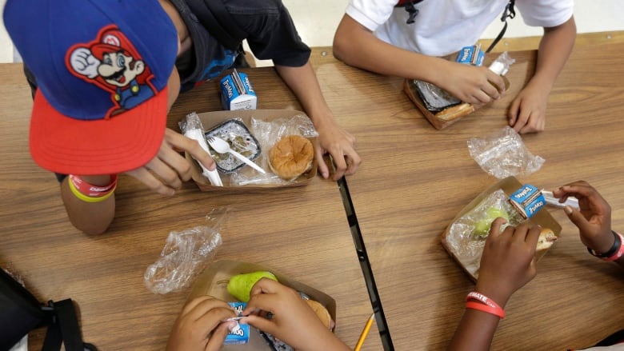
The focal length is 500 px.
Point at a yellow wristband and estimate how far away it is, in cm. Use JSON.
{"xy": [89, 197], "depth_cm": 74.4}
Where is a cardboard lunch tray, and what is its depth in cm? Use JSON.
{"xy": [247, 121], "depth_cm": 90.4}
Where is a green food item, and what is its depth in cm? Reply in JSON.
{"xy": [246, 284], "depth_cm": 76.4}
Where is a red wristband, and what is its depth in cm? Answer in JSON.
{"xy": [93, 188], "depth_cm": 74.7}
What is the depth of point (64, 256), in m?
0.77
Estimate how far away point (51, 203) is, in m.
0.80
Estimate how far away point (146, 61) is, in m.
0.64
